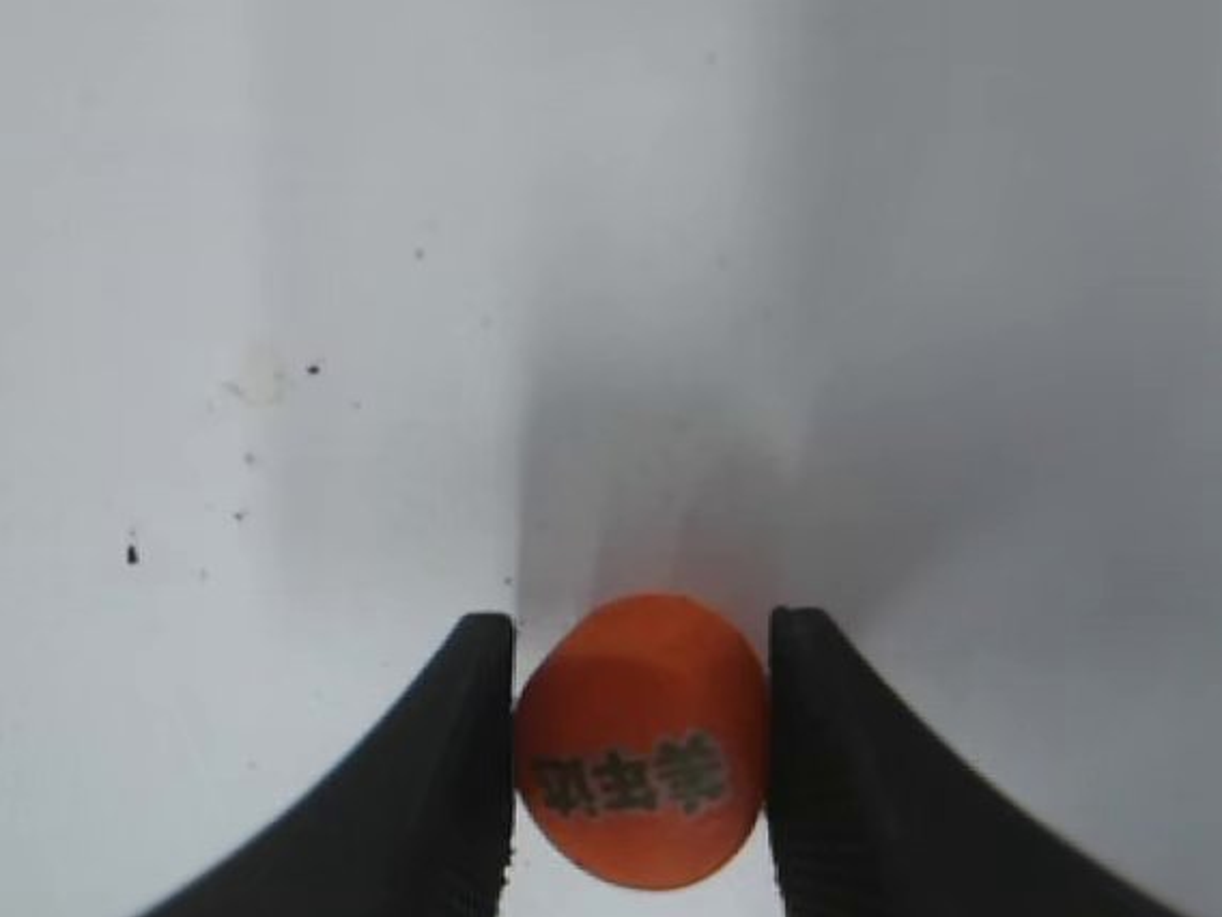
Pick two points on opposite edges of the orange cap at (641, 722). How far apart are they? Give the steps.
True span ≈ 3.2 cm
Endpoints: (641, 595), (641, 890)
Apparent span = 890 - 595 = 295 px
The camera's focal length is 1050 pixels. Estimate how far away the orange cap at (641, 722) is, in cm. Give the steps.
Depth = focal length × true span / apparent span = 1050 × 3.2 / 295 = 11.4 cm
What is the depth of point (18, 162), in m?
0.128
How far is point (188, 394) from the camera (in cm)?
13.2
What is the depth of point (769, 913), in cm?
13.8
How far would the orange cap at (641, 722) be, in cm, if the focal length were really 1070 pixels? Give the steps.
Depth = focal length × true span / apparent span = 1070 × 3.2 / 295 = 11.6 cm
